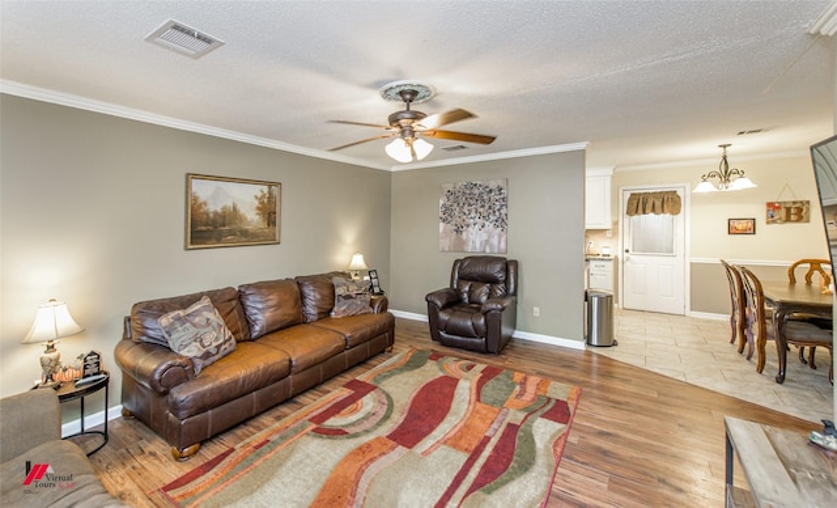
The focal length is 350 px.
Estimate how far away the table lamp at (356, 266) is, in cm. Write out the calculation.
Endpoints: (357, 252), (357, 280)
Actual size ~ 39.8 cm
Size in the image = 280 - 252 = 28 px
Depth = focal length * actual size / size in the image = 350 * 39.8 / 28 = 497.5 cm
